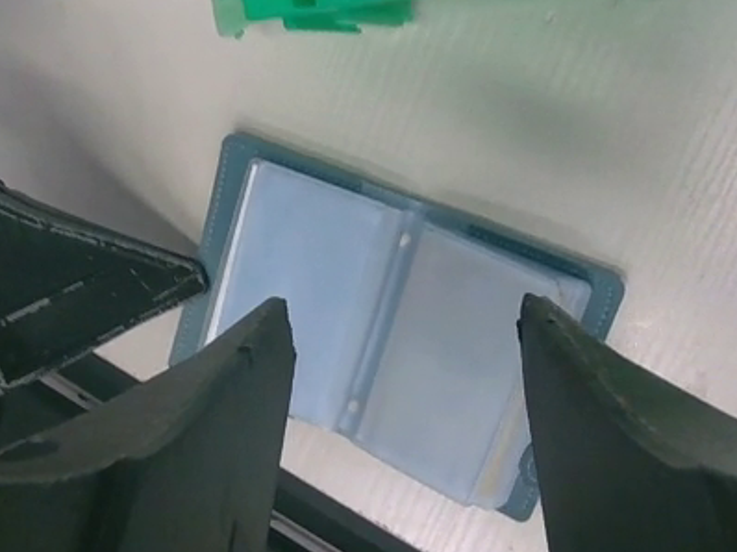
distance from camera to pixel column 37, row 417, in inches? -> 14.4 in
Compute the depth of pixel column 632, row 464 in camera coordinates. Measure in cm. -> 7.5 cm
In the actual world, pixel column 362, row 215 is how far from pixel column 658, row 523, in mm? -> 209 mm
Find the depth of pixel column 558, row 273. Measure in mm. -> 250 mm
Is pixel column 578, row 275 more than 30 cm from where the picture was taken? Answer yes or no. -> no
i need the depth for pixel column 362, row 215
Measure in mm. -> 269 mm
